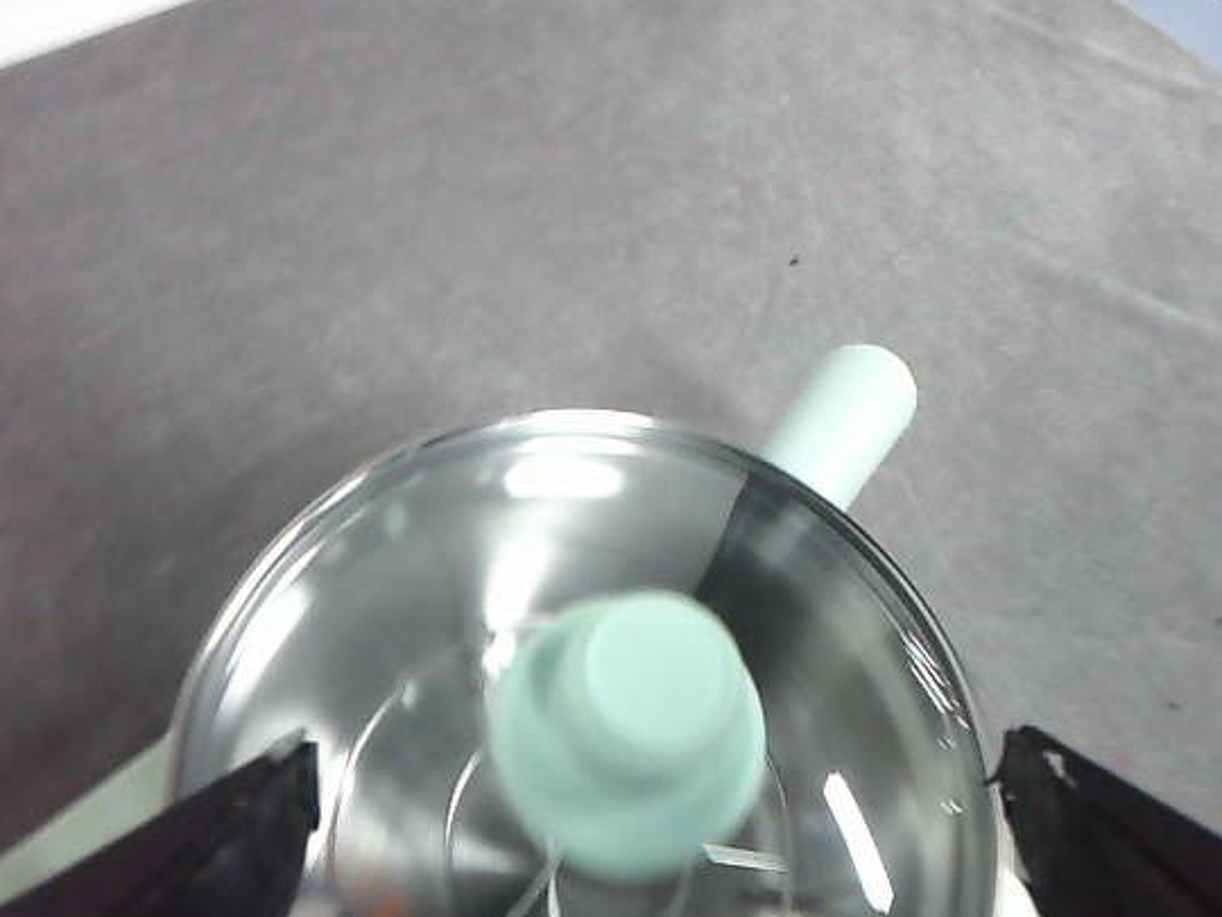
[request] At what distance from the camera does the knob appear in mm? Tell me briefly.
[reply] Seen from the camera, the knob lies at a depth of 161 millimeters.
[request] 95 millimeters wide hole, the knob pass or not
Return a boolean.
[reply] true
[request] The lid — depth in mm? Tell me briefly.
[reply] From the lens, the lid is about 167 millimeters away.
